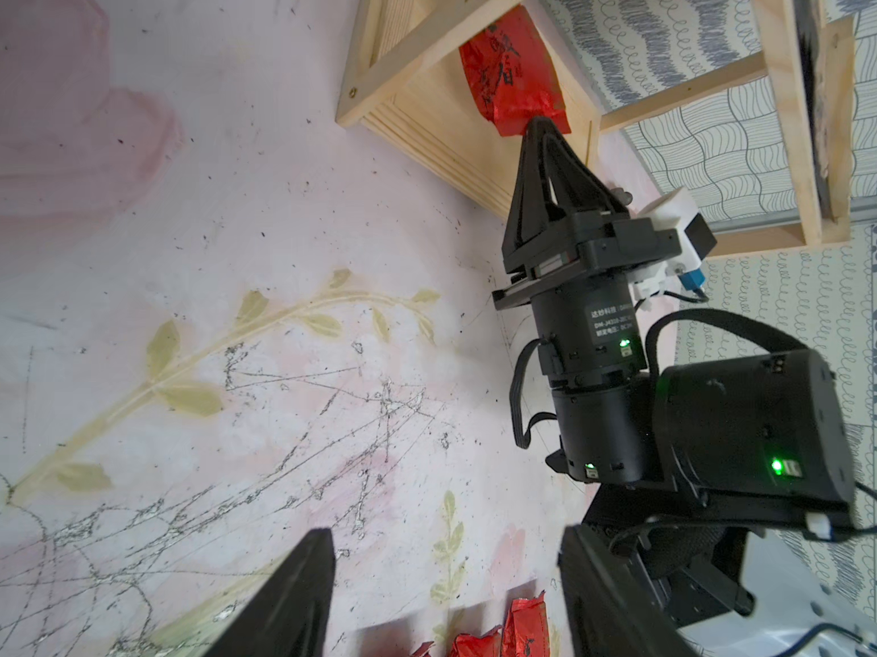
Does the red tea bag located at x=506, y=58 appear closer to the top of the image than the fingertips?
yes

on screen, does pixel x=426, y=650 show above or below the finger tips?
below

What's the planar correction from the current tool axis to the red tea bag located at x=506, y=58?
right 3.6 cm and up 12.2 cm

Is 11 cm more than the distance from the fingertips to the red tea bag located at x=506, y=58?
no

